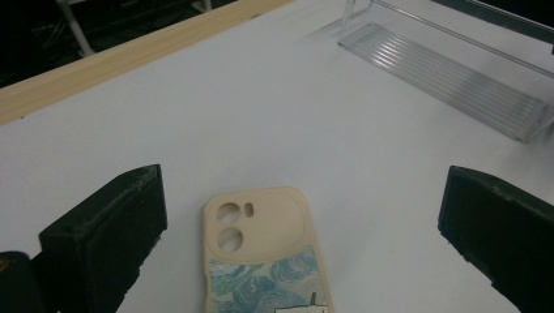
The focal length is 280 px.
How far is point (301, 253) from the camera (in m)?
0.207
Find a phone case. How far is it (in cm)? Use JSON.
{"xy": [264, 251], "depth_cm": 20.6}
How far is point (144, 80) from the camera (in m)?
0.325
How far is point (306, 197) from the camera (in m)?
0.245
